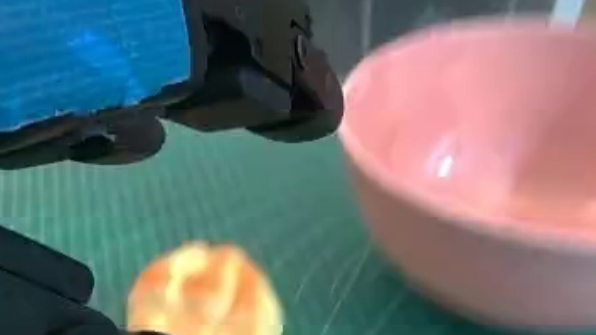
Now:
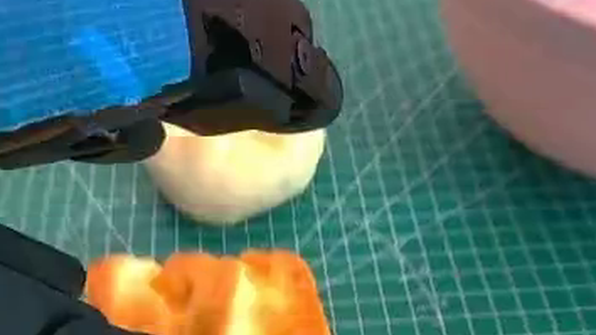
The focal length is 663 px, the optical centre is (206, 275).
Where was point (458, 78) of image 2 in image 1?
[377, 251]
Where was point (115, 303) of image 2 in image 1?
out of view
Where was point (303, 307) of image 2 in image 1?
out of view
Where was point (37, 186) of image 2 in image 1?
out of view
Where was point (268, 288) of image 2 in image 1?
out of view
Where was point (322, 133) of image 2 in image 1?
[282, 315]
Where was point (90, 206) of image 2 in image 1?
out of view
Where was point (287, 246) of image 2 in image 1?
out of view
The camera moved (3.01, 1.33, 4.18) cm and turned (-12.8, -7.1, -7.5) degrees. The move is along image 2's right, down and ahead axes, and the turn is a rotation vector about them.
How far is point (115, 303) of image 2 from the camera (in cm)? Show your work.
Match in image 1: out of view, so can't triangulate
Depth ≈ 19.4 cm
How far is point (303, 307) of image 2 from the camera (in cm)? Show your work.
Match in image 1: out of view, so can't triangulate
Depth ≈ 19.8 cm
